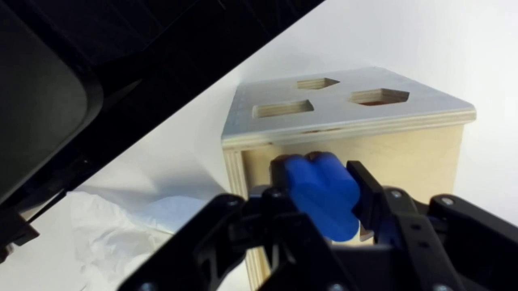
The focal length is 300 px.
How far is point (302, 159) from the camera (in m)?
0.167
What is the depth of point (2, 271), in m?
0.384
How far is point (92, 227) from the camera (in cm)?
35.8
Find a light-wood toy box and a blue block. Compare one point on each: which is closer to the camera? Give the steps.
Light-wood toy box: at (412, 157), depth ~ 18.4 cm
Blue block: at (323, 198), depth ~ 14.5 cm
Comparison: 14.5 < 18.4
Closer to the camera: blue block
